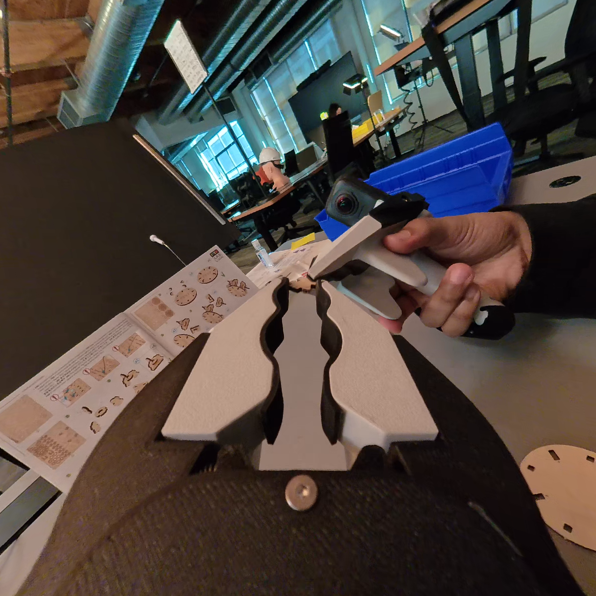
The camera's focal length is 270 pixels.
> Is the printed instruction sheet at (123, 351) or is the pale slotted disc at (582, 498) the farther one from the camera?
The printed instruction sheet.
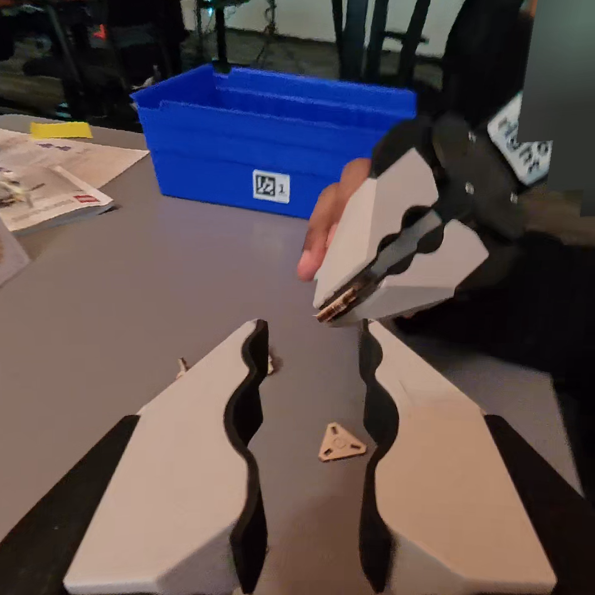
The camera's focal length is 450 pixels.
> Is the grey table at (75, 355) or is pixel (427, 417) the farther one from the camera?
The grey table at (75, 355).
